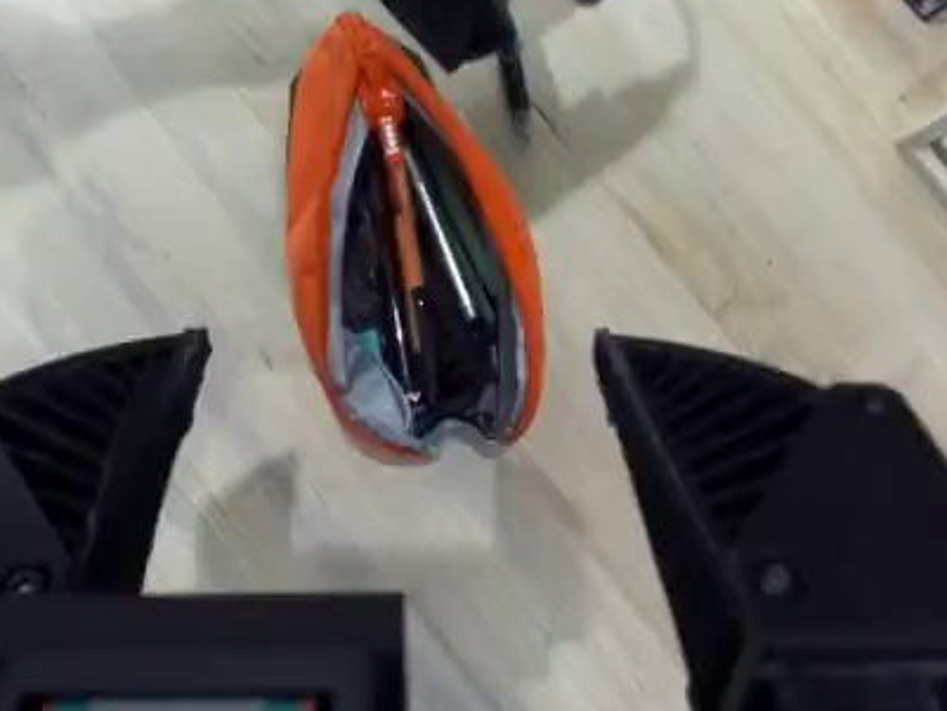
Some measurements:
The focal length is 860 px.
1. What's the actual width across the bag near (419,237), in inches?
My estimate is 4.4 inches.
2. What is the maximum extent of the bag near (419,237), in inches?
Estimated 8.0 inches.
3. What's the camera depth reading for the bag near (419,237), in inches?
Depth: 17.3 inches.
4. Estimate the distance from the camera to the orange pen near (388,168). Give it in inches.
Close to 16.1 inches.
